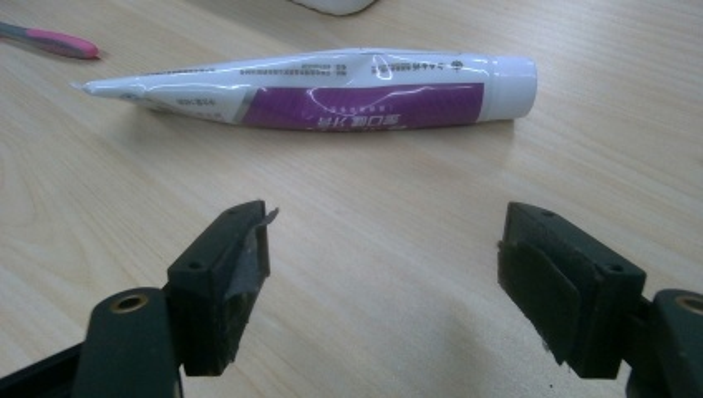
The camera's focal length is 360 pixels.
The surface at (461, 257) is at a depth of 14.0 cm.
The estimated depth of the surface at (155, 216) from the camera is 15.7 cm.
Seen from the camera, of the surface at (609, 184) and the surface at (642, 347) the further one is the surface at (609, 184).
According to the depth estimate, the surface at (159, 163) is 17.3 cm from the camera.
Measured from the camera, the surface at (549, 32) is 20.5 cm away.
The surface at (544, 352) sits 12.1 cm from the camera.
